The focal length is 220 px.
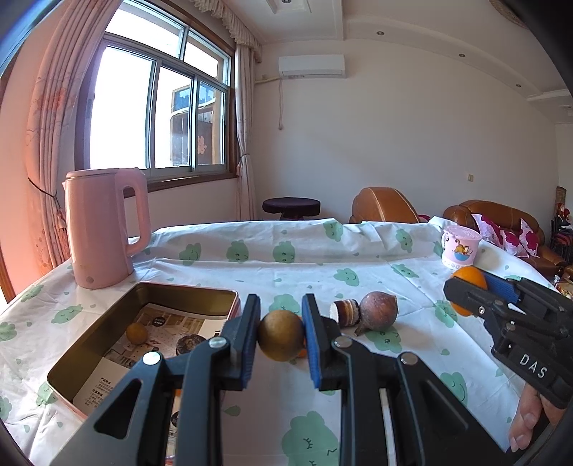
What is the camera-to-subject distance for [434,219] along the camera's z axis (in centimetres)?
53.8

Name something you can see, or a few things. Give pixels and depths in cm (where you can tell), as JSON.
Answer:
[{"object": "round brown fruit", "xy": [280, 335], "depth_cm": 9.6}, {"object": "small yellow-brown fruit", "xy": [136, 332], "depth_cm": 19.6}, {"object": "reddish-brown fruit", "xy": [378, 308], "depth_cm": 22.4}, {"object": "dark round fruit", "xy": [188, 343]}, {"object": "open pink tin", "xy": [211, 292], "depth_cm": 25.0}, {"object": "pink kettle", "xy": [104, 225], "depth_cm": 29.6}]

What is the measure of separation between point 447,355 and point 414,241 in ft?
1.108

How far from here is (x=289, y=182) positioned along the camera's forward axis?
2545 mm

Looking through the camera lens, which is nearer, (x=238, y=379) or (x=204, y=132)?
(x=238, y=379)

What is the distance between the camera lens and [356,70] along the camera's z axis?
188.5 centimetres

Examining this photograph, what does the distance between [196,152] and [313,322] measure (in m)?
1.951

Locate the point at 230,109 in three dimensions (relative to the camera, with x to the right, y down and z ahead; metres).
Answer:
(-0.546, -1.505, 2.044)

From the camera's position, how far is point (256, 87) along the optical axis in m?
2.221

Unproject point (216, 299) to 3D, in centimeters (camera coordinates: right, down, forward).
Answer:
(-7.8, 6.6, 25.3)

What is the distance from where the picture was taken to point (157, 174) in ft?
4.274

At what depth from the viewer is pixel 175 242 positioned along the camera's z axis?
1.383 feet

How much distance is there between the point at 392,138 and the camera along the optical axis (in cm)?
208.4

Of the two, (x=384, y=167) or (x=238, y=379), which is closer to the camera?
(x=238, y=379)

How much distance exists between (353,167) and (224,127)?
151.8 centimetres

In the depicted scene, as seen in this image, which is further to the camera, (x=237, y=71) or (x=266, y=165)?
(x=266, y=165)

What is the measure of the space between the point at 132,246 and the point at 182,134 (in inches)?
63.63

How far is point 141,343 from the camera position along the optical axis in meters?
0.200
